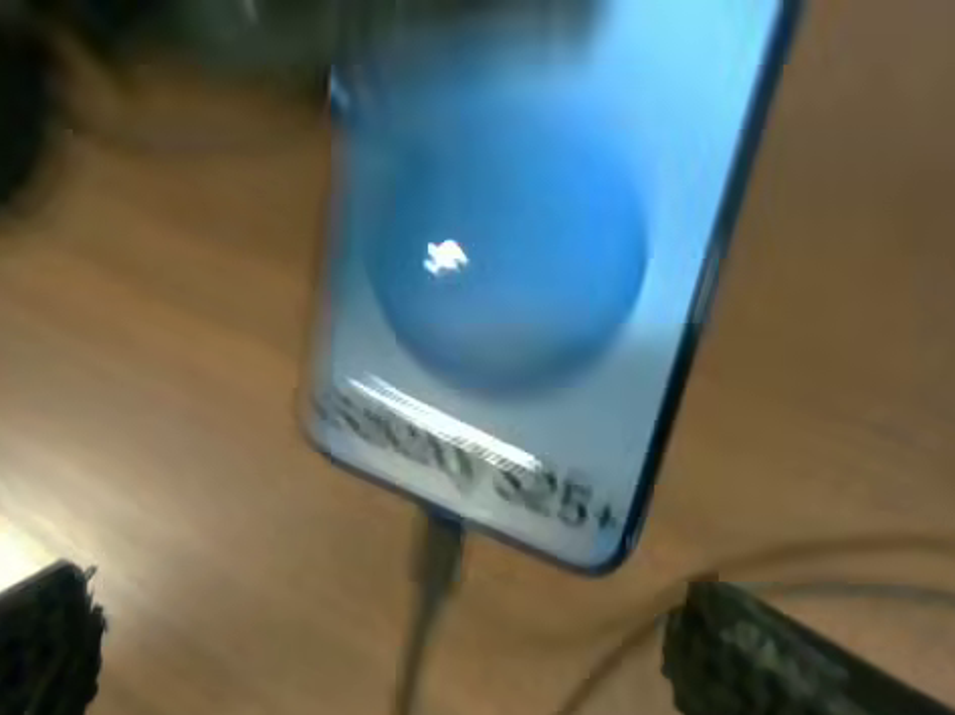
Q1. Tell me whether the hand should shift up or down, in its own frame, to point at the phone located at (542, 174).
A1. Up.

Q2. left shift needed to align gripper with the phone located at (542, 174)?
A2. No.

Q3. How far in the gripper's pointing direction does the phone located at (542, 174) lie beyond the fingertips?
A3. About 4.4 centimeters.

